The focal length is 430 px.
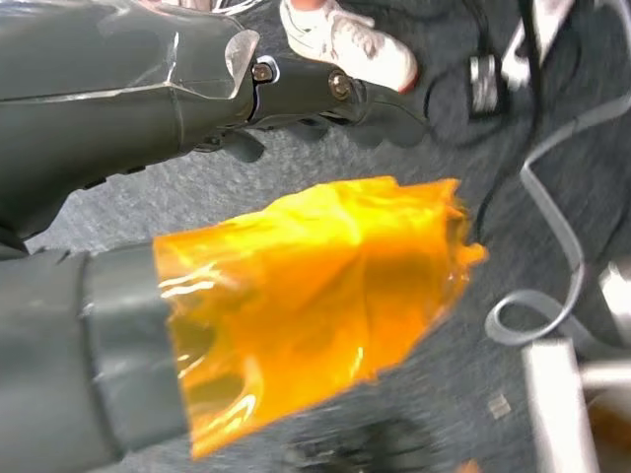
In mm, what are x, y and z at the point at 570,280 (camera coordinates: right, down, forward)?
(367, 63, 612)

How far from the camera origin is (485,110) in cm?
69.6

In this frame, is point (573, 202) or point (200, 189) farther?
point (200, 189)

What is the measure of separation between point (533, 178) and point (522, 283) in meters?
0.166

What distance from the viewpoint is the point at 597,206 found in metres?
0.624

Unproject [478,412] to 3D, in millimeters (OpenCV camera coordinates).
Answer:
(234, 253, 609)

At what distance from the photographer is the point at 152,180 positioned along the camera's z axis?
0.907 meters

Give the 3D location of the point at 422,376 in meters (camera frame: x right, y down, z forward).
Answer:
(0.162, 0.213, 0.647)

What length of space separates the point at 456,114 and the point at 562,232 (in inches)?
10.20

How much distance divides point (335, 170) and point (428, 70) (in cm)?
24.8

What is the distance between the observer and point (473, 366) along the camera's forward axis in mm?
627

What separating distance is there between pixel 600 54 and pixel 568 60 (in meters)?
0.046

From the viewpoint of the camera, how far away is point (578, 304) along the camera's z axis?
0.600 m

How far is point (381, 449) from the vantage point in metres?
0.638

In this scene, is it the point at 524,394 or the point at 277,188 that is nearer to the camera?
the point at 524,394

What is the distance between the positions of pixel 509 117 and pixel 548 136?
67mm

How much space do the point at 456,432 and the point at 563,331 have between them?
20.8 centimetres

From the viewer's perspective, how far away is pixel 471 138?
28.16 inches

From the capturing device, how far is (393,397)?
0.653 m

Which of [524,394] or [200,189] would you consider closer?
[524,394]

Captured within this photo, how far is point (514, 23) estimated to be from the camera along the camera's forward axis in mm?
747
